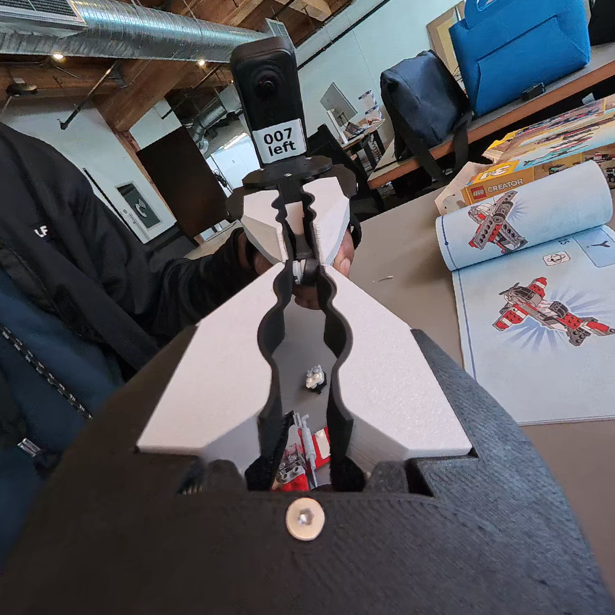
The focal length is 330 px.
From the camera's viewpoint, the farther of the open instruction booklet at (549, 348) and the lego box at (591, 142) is the lego box.
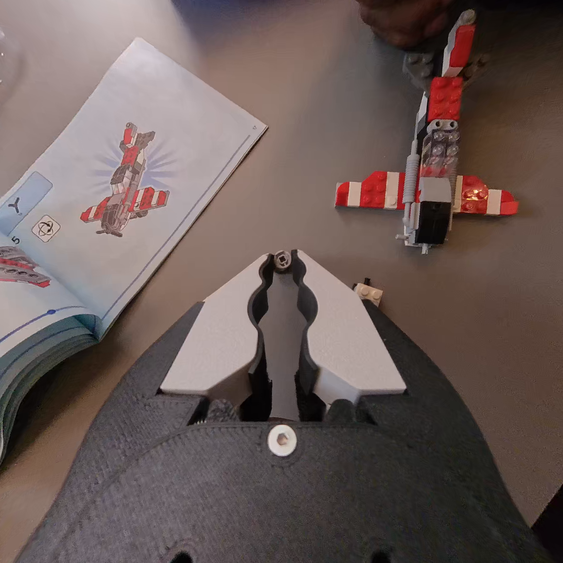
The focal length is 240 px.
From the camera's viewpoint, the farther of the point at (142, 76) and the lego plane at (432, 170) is the point at (142, 76).
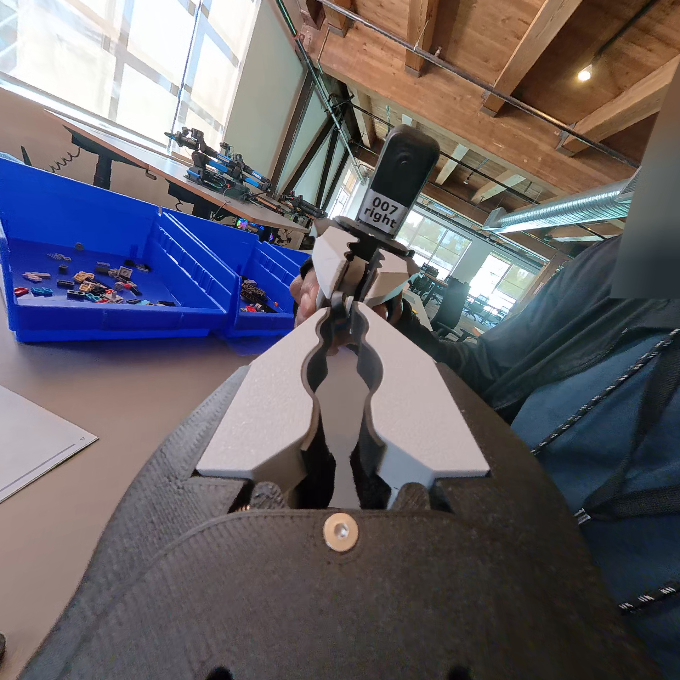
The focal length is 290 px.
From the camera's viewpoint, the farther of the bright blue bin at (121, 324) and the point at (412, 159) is the bright blue bin at (121, 324).
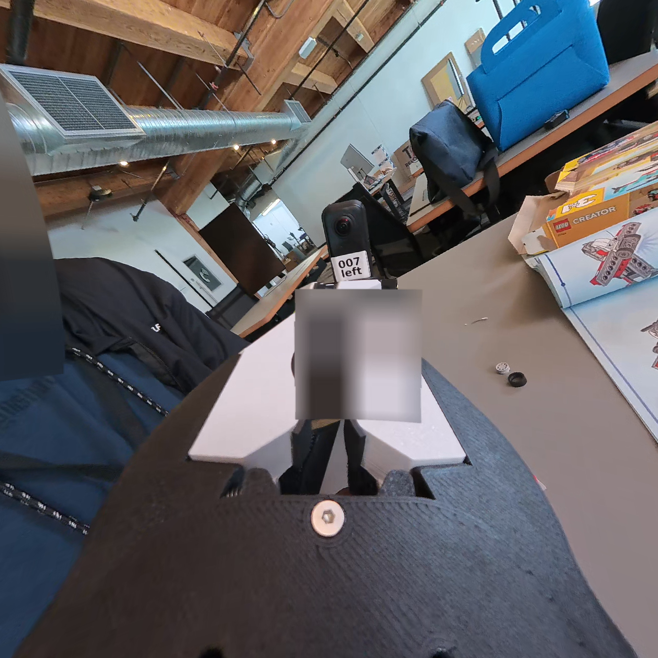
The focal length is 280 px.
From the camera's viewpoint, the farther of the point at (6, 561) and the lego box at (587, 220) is the lego box at (587, 220).
